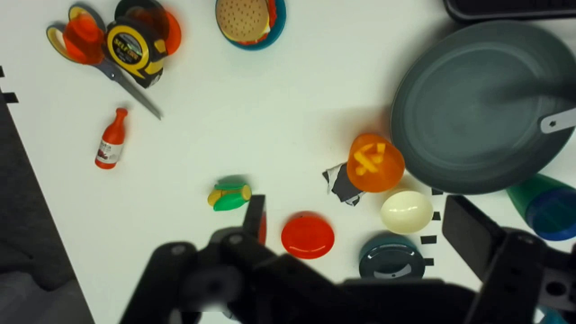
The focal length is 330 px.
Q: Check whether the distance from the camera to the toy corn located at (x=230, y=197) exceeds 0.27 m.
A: Yes
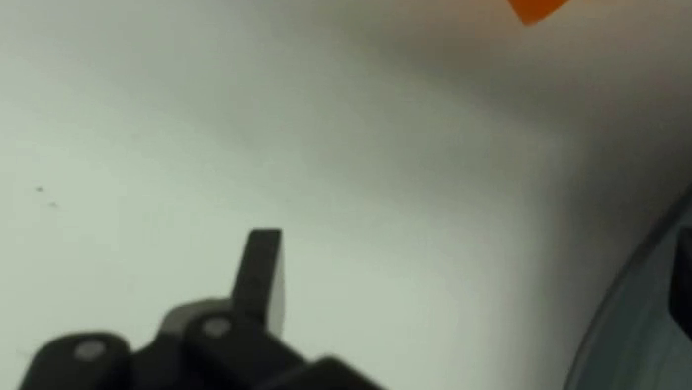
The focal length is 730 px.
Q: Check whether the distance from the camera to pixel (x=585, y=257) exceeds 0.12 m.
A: Yes
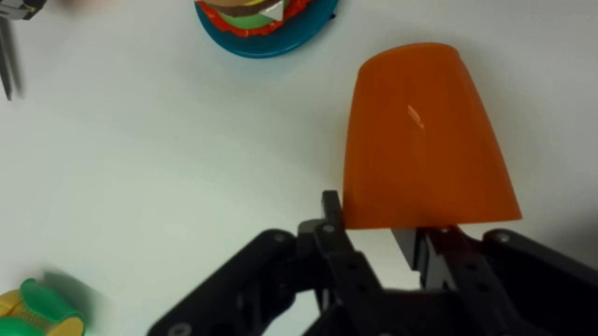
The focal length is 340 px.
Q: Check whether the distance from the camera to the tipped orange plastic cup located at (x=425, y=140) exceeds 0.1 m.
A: Yes
